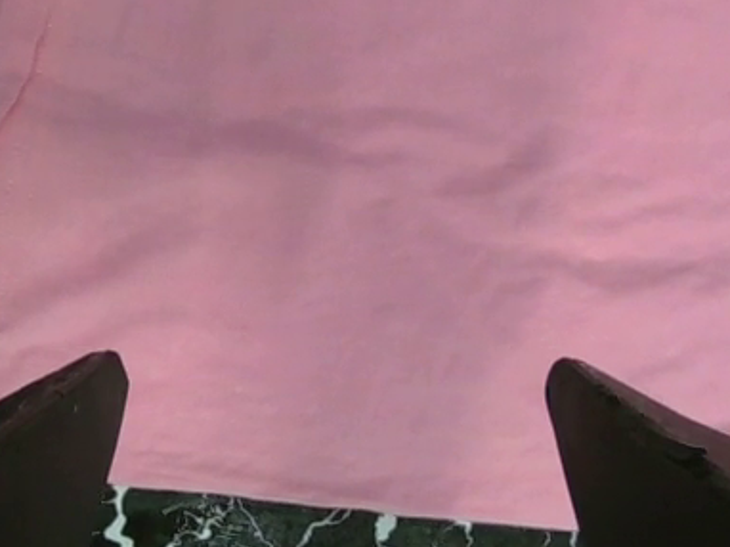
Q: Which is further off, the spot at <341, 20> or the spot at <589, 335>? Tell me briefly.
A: the spot at <589, 335>
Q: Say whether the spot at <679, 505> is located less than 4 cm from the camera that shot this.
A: No
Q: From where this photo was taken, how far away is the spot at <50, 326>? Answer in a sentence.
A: It's roughly 23.8 cm from the lens.
